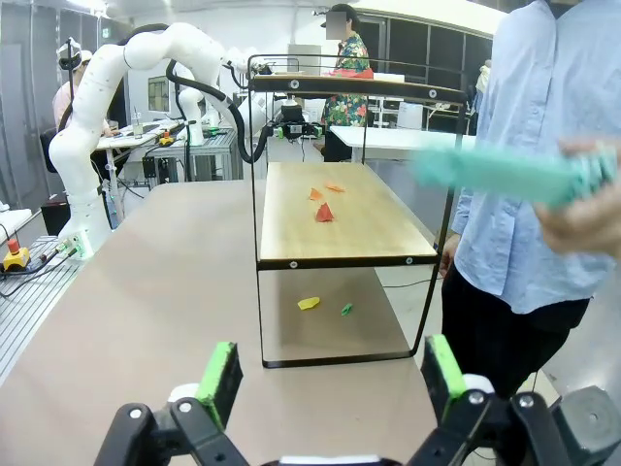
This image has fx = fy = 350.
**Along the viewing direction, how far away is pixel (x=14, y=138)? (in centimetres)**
248.5 centimetres

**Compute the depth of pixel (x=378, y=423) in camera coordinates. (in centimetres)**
35.7 centimetres

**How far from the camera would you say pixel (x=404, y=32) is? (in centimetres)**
378.4 centimetres

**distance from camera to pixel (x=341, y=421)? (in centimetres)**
36.0 centimetres

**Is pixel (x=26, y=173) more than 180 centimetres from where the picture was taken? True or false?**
True

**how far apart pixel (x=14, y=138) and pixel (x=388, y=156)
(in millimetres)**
3477 millimetres

